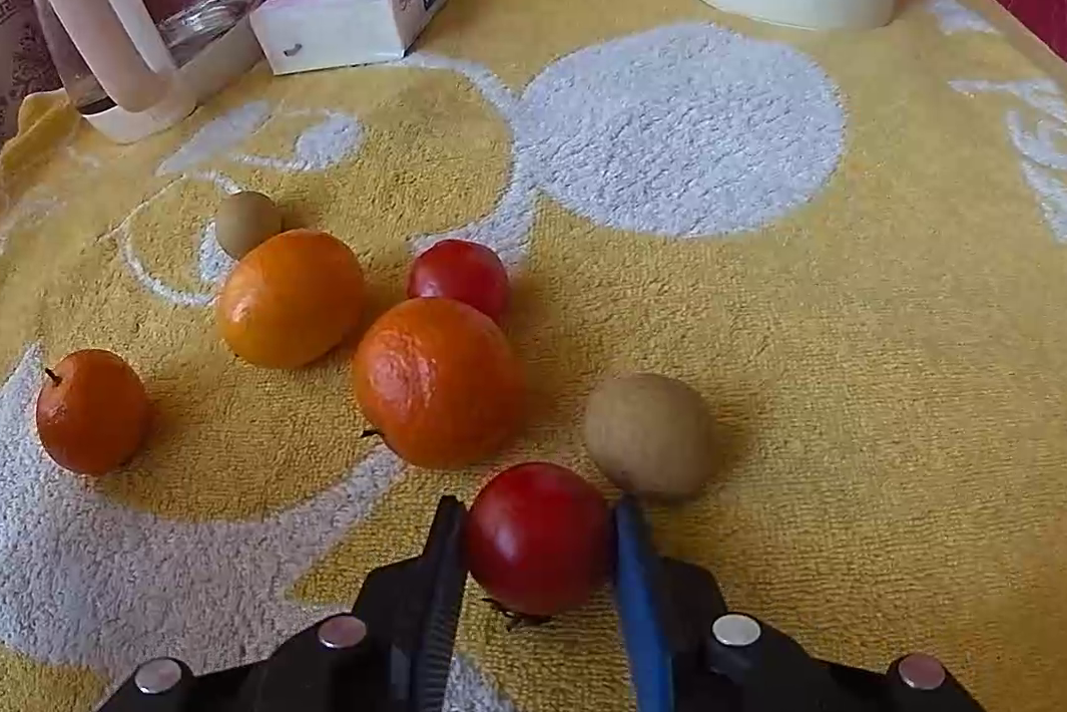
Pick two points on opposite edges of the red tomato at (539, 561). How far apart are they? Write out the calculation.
Real span ≈ 3.0 cm
Endpoints: (539, 462), (539, 616)
Span in pixels = 616 − 462 = 154 px
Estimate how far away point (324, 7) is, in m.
0.278
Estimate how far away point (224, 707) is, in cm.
6.8
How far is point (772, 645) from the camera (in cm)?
7.4
